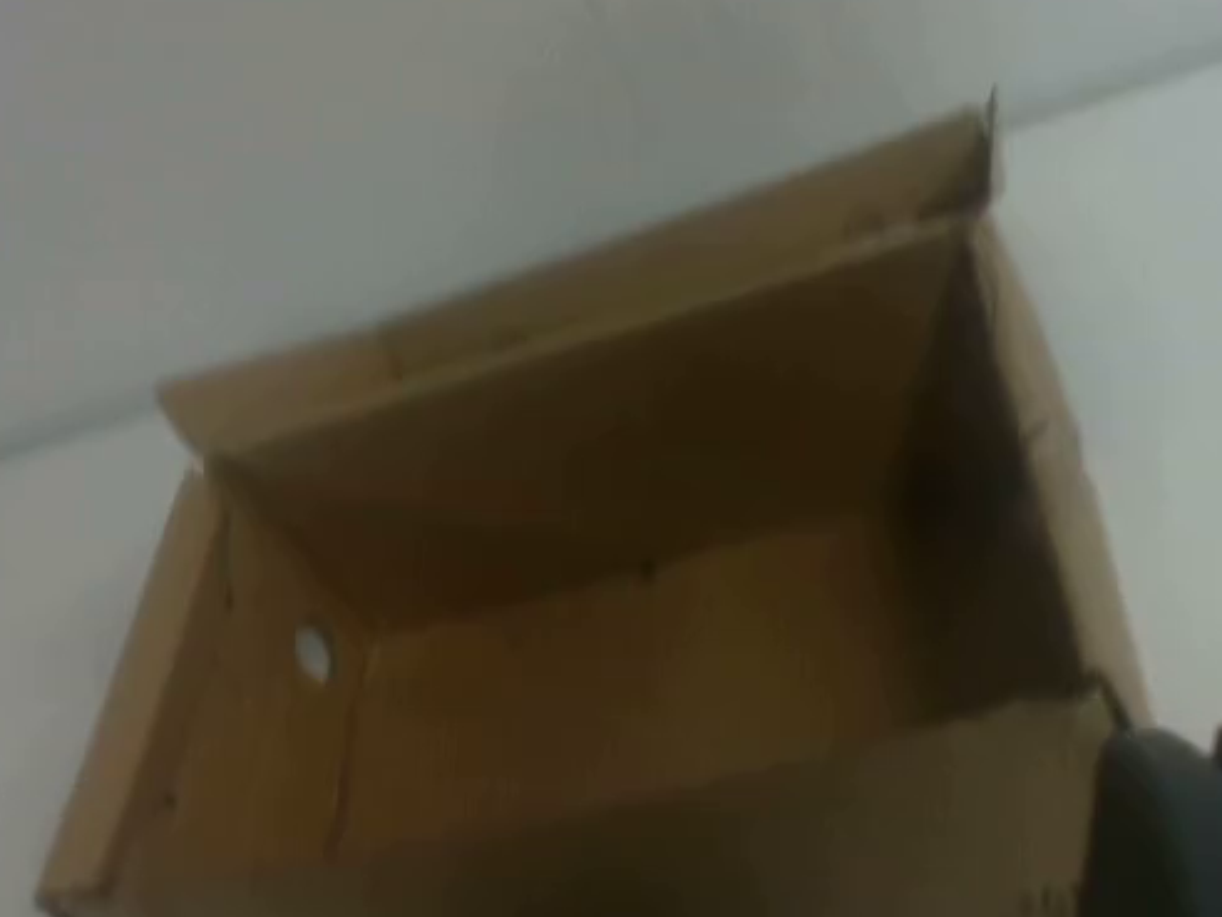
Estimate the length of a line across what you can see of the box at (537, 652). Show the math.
Real span ≈ 33.1 cm
Edges: (83, 778), (1090, 499)
Span in the image = sqrt((1090 - 83)^2 + (778 - 499)^2) = 1045 px
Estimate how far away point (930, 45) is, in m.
0.707
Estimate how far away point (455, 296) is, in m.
0.761
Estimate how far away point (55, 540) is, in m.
0.872
